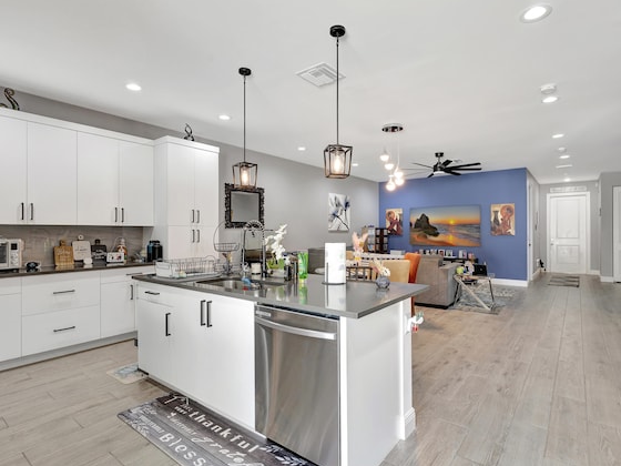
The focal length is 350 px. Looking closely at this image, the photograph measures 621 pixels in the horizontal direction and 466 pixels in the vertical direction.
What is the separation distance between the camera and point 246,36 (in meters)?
2.66

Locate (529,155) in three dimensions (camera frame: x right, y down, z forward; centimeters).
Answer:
(436, -153, 678)

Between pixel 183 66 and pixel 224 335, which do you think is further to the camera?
pixel 183 66

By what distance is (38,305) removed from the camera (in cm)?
361

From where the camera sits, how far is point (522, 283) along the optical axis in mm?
8044

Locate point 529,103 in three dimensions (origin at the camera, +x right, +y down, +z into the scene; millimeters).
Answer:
(2569, -1512, 3996)

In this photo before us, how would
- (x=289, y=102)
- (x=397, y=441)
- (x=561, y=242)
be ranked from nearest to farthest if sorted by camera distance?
1. (x=397, y=441)
2. (x=289, y=102)
3. (x=561, y=242)

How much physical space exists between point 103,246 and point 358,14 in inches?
159

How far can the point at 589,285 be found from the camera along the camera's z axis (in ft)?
26.5

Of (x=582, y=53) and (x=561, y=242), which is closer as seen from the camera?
(x=582, y=53)

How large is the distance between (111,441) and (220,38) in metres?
2.94

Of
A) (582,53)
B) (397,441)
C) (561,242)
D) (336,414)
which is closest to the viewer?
(336,414)

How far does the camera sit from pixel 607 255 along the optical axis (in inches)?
344

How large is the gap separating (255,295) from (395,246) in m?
8.44

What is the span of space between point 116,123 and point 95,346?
2.79 metres

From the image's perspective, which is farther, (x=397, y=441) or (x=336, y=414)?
(x=397, y=441)

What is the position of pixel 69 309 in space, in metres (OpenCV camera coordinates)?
(-2.60, 0.82, 3.81)

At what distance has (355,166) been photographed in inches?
314

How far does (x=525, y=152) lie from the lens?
6.48 m

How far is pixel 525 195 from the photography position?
8.05 metres

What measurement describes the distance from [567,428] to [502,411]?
388mm

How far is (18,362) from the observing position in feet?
11.6

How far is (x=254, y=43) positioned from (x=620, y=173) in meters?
10.3
